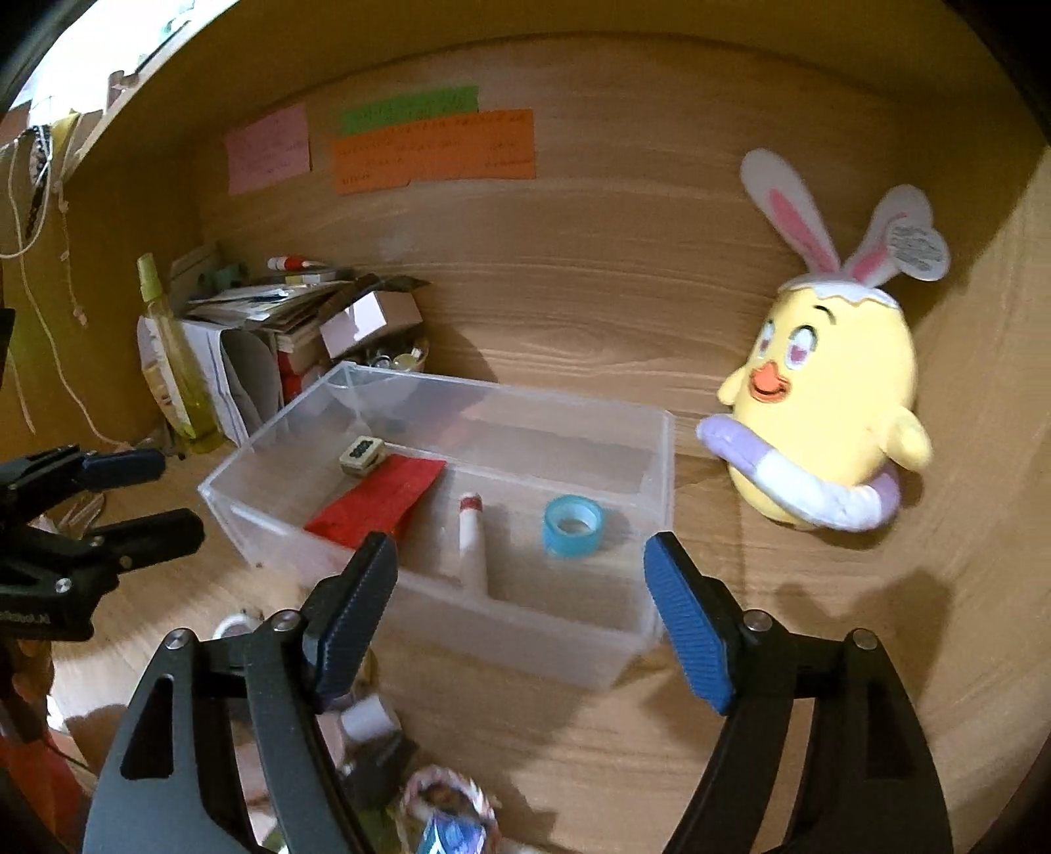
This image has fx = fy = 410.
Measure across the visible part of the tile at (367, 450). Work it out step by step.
True span ≈ 4.0 cm
Edge pixels: (345, 473), (380, 438)
Span in the image = √((380 - 345)² + (473 - 438)²) = 49 px
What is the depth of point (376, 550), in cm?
9.8
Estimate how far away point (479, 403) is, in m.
0.286
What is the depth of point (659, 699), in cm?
16.9
